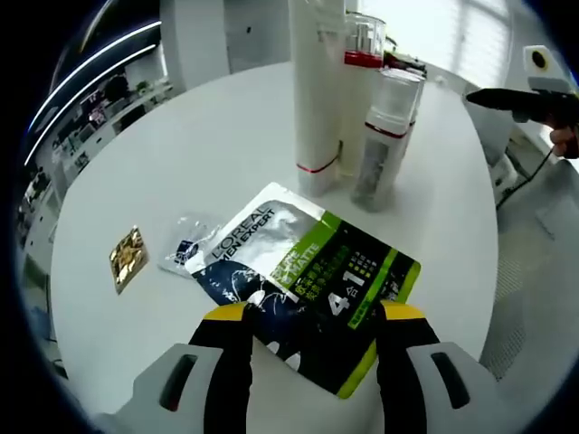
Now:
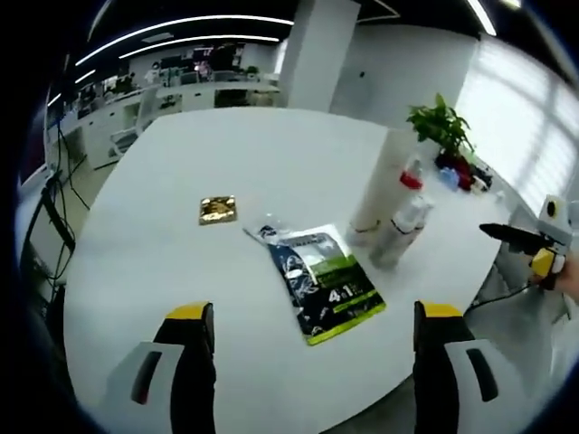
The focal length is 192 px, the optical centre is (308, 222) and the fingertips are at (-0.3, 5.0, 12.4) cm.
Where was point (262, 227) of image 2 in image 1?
[178, 248]
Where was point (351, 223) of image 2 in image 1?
[301, 165]
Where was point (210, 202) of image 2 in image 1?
[116, 253]
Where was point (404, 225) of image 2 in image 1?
[394, 123]
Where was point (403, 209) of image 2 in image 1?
[378, 99]
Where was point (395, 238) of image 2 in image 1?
[386, 150]
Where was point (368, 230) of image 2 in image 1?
[332, 162]
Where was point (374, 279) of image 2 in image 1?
[380, 233]
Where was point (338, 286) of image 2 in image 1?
[336, 279]
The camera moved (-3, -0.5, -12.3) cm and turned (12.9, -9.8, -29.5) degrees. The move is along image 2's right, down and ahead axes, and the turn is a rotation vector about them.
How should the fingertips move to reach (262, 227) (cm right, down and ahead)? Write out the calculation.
Same point in image 1: (178, 248)
Lens distortion: too large to triangulate
Estimated depth ≈ 28.8 cm
Right of the camera = (x - centre x) · depth / focal length = (262 - 308) · 28.8 / 192 = -6.9 cm
Down from the camera = (y - centre y) · depth / focal length = (227 - 222) · 28.8 / 192 = 0.8 cm
From the fingertips = (right, down, depth) - fingertips = (-6.9, 0.8, 28.8) - (-0.3, 5.0, 12.4) = (-6.6, -4.2, 16.4) cm
Would the fingertips close on that exact spot? no
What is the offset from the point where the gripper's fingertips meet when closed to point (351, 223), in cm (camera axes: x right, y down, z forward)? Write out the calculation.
Same point in image 1: (301, 165)
Lens distortion: small
Corrected for the turn = (301, 165) rotated by (-12.9, 9.8, 29.5) degrees = (350, 220)
Parallax in y = 220 - 223 = -3 px, too small to triangulate
Estimated depth ≈ 28.9 cm
Right of the camera = (x - centre x) · depth / focal length = (351 - 308) · 28.9 / 192 = 6.5 cm
Down from the camera = (y - centre y) · depth / focal length = (223 - 222) · 28.9 / 192 = 0.2 cm
From the fingertips = (right, down, depth) - fingertips = (6.5, 0.2, 28.9) - (-0.3, 5.0, 12.4) = (6.8, -4.8, 16.5) cm
Would the fingertips close on that exact spot? no
